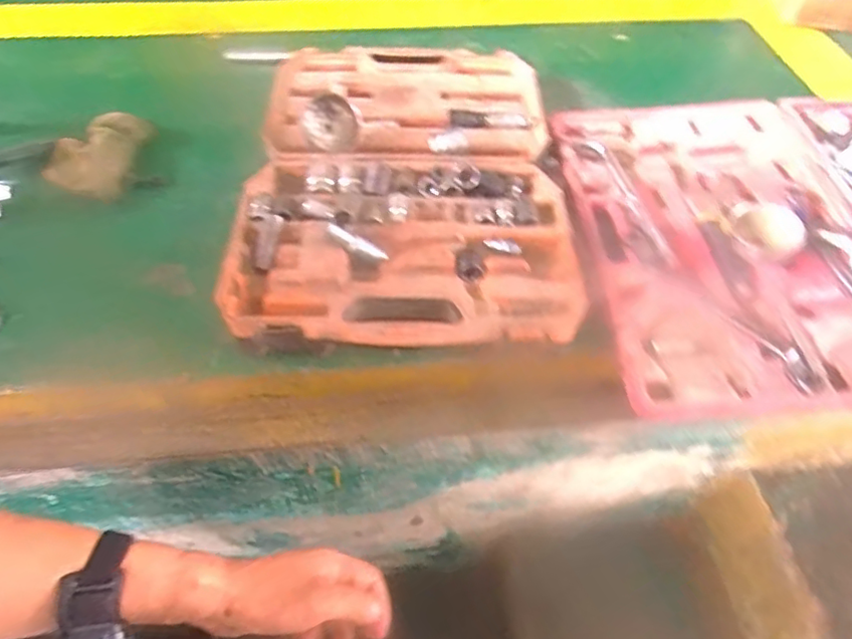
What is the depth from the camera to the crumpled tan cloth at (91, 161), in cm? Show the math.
Edge pixels: (118, 112), (75, 194)
Physical size across the line of sight ≈ 13.2 cm
Size in pixels = sqrt((118 - 75)^2 + (194 - 112)^2) = 93 px
Focal length ≈ 580 px
Distance = focal length * physical size / size in pixels = 580 * 13.2 / 93 = 82.3 cm
